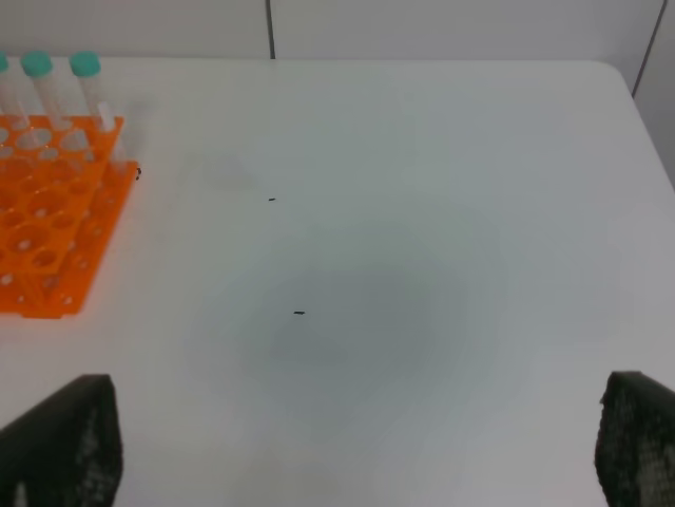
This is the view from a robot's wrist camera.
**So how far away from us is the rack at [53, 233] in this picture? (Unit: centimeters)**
approximately 44.8cm

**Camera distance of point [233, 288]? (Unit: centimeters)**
approximately 47.2cm

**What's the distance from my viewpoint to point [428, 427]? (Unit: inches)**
approximately 15.8in

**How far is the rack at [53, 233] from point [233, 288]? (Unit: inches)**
approximately 5.1in

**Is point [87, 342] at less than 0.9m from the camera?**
yes

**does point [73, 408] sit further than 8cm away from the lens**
yes

